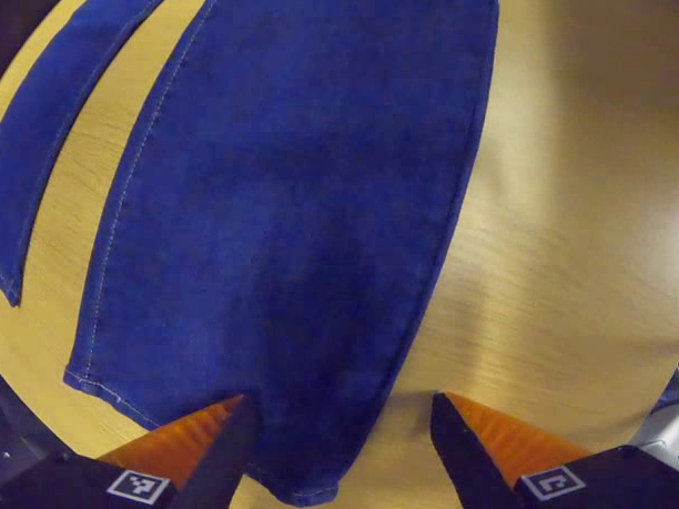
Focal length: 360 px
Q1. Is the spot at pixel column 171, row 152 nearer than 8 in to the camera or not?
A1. Yes

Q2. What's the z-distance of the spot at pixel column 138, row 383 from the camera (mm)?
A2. The camera is 138 mm from the spot at pixel column 138, row 383.

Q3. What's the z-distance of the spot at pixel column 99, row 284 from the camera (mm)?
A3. 145 mm.

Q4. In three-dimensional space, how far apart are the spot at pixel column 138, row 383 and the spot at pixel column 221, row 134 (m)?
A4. About 0.134 m.

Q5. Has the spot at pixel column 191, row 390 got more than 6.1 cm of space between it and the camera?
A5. Yes

